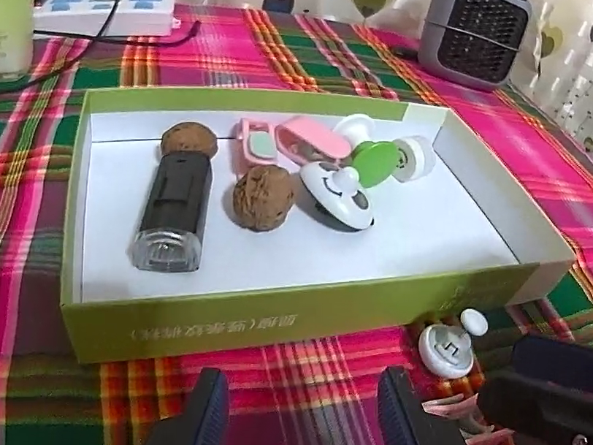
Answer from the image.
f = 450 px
Scanning sideways across the image, starting from which edge, left or right, would the black lighter turn up sooner?
Answer: left
If the two vertical halves of the frame changed places, would the black lighter be found to the right of the centre line?
Answer: yes
If this image were projected onto a see-through screen, is the shallow box at (x=458, y=237) on the right or left for viewers on the projector's side?
Answer: right
If the shallow box at (x=458, y=237) were pushed directly away from the centre of the photo, which way would it move in the image, left or right?
Answer: right
